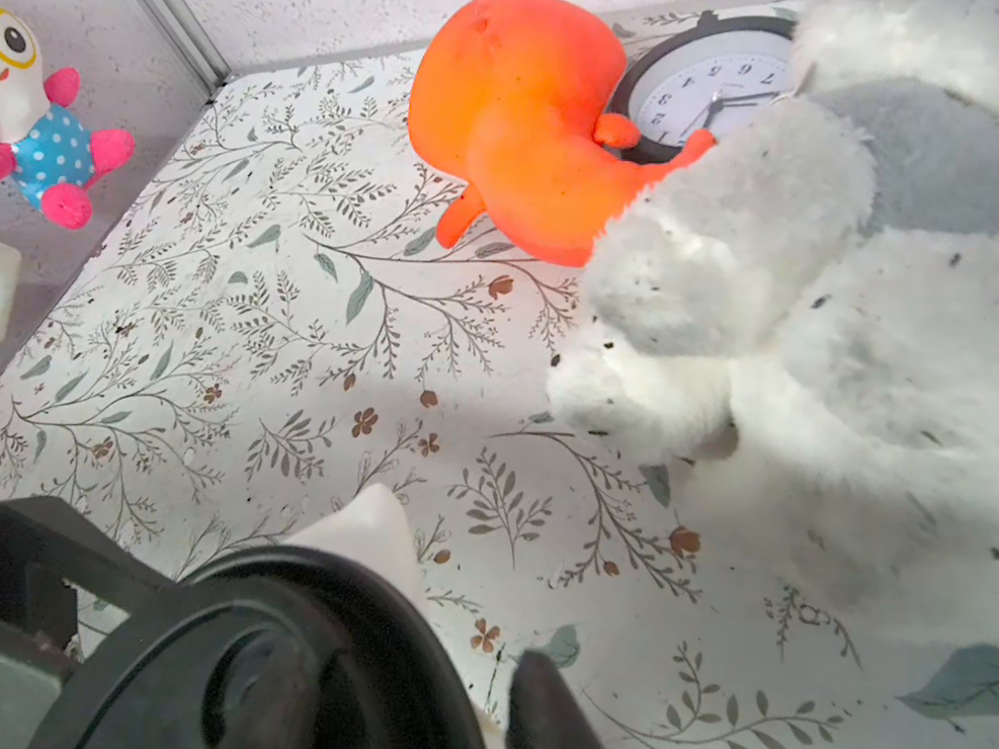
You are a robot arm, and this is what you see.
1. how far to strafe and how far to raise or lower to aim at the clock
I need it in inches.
6.3 inches to the right and 1.1 inches up
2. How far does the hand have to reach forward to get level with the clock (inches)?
12.9 inches
